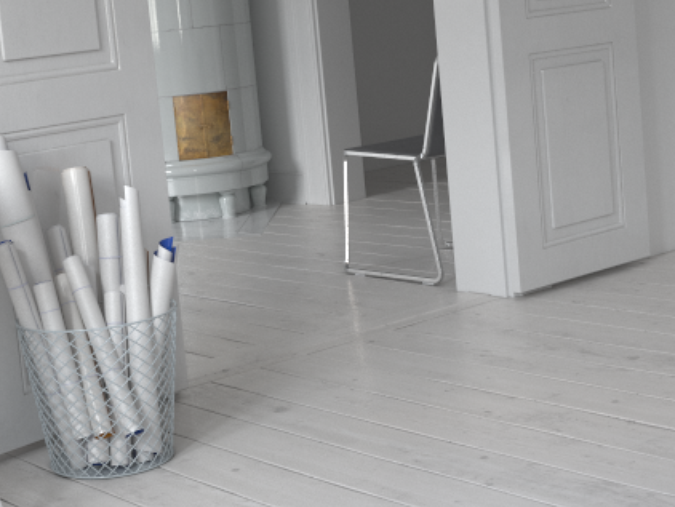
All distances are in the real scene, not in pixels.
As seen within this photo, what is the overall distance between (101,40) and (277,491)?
4.05 ft

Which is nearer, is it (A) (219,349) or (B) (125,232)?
(B) (125,232)

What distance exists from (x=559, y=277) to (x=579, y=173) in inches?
13.8

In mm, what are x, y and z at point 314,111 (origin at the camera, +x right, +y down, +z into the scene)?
(-116, -709, 7081)

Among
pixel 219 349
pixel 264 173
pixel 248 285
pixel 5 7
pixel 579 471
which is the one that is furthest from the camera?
pixel 264 173

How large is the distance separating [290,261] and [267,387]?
188cm

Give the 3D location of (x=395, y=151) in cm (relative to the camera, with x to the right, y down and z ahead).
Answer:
(21, -37, 511)

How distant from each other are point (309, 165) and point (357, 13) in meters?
1.45

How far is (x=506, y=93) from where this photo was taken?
4.51 metres

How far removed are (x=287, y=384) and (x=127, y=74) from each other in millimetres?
937

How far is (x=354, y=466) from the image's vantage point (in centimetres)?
312

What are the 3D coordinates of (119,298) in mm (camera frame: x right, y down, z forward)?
(-501, 104, 3237)

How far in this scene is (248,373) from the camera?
13.0ft

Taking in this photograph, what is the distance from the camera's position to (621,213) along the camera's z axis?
4931 millimetres

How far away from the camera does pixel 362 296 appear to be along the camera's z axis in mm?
4876

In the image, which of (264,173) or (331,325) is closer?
(331,325)

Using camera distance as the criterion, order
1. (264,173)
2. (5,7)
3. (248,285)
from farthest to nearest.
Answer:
(264,173), (248,285), (5,7)

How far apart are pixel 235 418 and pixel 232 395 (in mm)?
205

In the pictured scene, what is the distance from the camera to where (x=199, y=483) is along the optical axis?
10.1 feet

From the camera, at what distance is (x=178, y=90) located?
22.3 feet

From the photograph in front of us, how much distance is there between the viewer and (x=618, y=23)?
15.9 ft

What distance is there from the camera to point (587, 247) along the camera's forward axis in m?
4.82

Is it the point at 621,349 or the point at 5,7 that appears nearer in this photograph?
the point at 5,7
